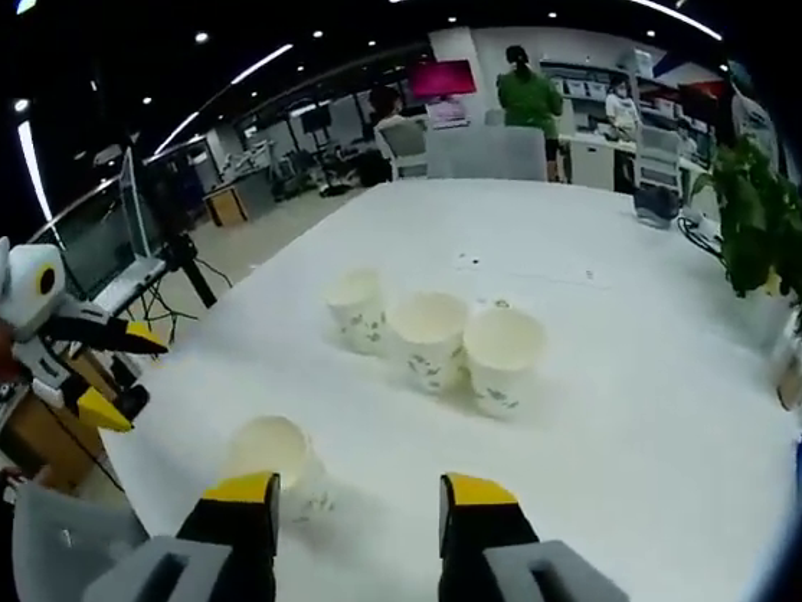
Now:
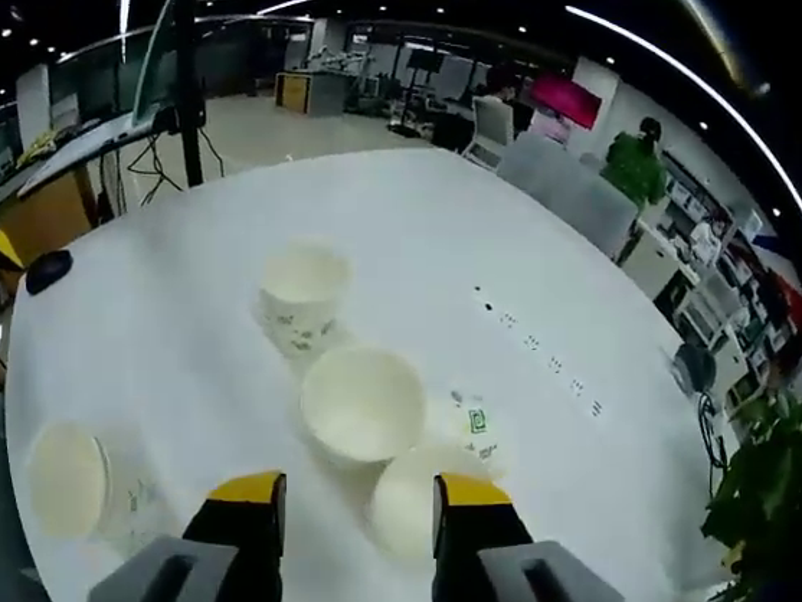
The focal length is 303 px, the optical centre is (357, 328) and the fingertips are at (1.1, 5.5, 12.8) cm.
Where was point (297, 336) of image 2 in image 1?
[369, 329]
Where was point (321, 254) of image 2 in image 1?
[351, 275]
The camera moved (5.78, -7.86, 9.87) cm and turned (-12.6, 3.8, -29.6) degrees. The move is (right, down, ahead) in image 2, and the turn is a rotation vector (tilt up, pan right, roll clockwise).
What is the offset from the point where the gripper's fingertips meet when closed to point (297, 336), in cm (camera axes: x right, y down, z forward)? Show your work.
In image 1: (369, 329)
Lens distortion: small
With the camera's turn undone = (369, 329) rotated by (12.6, -3.8, 29.6) degrees = (365, 265)
Shift in y = 265 - 336 = -71 px
Pixels from centre = 265 - 328 = -63 px
Depth = (focal length · move down - pixels from centre · move ahead) / shift = (303 · (-7.86) - (-63) · 9.87) / (-71) = (-2381.58 - (-621.81)) / (-71) = -1759.77 / (-71) = 24.8 cm
Right of the camera = (x - centre x) · depth / focal length = (297 - 357) · 24.8 / 303 = -4.9 cm
Down from the camera = (y - centre y) · depth / focal length = (336 - 328) · 24.8 / 303 = 0.7 cm
From the fingertips = (right, down, depth) - fingertips = (-4.9, 0.7, 24.8) - (1.1, 5.5, 12.8) = (-6.0, -4.8, 12.0) cm
Would the fingertips close on that exact spot? no
